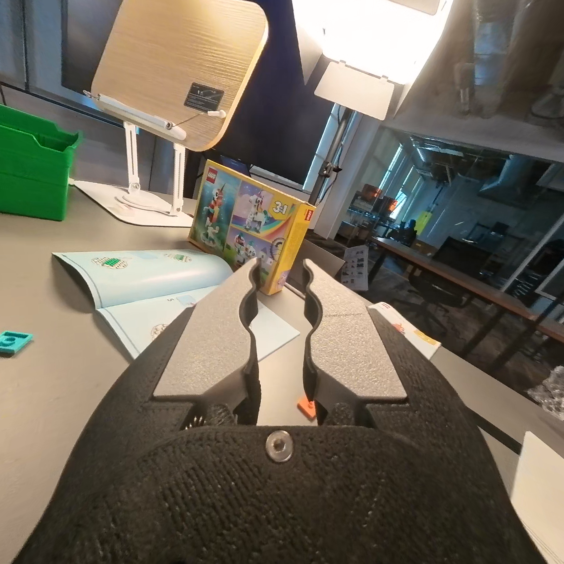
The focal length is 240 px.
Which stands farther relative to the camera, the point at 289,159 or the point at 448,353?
the point at 289,159

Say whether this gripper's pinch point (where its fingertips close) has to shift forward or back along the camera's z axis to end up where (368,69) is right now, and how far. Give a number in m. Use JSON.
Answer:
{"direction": "forward", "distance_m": 0.373}

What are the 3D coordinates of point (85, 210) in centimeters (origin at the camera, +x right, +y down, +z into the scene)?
(-32.5, -11.9, 39.2)

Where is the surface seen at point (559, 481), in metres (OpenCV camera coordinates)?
(0.271, 0.195, 0.232)

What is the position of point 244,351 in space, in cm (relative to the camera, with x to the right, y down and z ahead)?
(-1.2, 2.2, 7.7)

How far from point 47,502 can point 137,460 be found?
0.379ft

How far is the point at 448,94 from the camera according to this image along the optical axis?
12.678 ft

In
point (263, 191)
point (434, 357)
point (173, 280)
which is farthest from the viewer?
point (434, 357)

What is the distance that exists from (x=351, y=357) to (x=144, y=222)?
459 millimetres

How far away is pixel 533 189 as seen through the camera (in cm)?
438.7

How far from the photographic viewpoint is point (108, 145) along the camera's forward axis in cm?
223.6

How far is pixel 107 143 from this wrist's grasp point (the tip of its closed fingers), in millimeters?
2936

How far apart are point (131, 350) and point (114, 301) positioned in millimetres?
63

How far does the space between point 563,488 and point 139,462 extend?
382mm

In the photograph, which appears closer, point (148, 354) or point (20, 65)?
point (148, 354)

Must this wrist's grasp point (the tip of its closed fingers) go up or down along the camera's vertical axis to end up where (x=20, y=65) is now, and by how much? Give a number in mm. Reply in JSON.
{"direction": "up", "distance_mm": 1547}

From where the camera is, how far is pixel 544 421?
326 mm

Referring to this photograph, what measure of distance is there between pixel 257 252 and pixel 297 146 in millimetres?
1922

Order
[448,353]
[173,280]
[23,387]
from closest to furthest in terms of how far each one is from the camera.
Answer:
[23,387] → [173,280] → [448,353]

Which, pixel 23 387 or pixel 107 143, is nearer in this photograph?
pixel 23 387

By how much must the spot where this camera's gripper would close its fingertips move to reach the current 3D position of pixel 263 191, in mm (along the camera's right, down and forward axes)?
(-26, -114, 180)

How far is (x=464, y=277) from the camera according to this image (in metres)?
2.058

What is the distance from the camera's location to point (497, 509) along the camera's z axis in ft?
0.146

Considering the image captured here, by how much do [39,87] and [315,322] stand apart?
2.939m

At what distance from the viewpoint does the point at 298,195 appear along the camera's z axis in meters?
4.544

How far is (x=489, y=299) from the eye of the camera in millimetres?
1663

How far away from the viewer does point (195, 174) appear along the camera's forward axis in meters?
1.572
